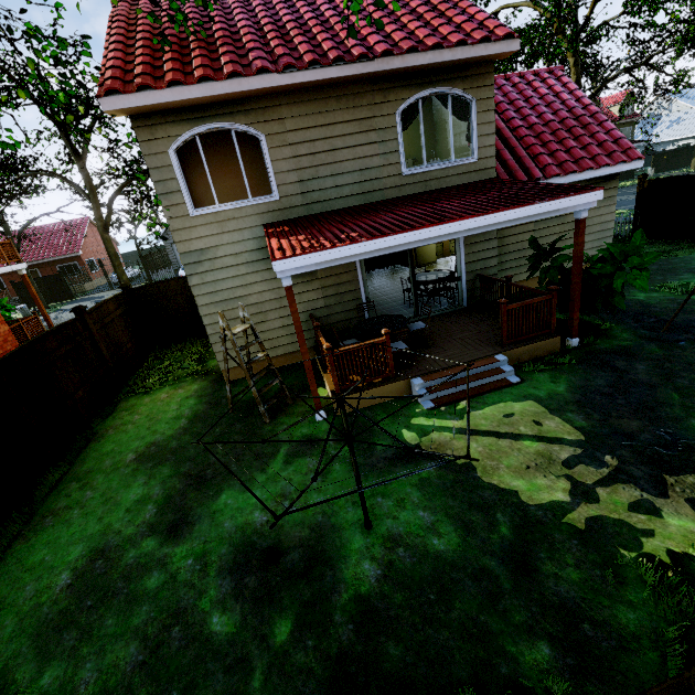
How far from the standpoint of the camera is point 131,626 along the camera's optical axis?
389cm

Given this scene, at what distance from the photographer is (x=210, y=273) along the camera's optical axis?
8.31m

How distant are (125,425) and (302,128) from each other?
25.6 ft

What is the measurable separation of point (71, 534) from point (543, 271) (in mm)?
9808

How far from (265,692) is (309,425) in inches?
156

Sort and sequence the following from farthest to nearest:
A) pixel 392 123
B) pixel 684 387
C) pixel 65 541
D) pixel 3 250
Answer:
pixel 3 250 > pixel 392 123 > pixel 684 387 > pixel 65 541

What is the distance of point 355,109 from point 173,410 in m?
8.03

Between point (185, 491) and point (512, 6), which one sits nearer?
point (185, 491)

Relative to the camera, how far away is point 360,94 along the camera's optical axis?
773cm

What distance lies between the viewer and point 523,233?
10.9m

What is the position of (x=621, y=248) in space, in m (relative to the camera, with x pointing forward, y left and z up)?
(6.57, -5.11, 1.84)

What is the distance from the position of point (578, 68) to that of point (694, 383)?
15.1m

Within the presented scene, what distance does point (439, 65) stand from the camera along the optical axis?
7697 millimetres

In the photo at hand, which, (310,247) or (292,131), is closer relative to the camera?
(310,247)

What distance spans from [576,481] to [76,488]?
8.02 meters

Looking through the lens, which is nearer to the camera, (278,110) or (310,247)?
(310,247)

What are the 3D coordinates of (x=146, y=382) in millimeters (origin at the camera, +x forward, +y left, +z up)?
(10331, 5886, -1019)

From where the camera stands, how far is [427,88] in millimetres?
7979

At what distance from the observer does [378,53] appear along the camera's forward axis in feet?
23.3

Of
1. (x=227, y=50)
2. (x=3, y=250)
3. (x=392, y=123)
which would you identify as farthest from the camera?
(x=3, y=250)

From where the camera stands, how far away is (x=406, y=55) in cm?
725

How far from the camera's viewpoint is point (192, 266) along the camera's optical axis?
8.18 m

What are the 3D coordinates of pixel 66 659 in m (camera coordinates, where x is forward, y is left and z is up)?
(3.70, 2.93, -3.25)
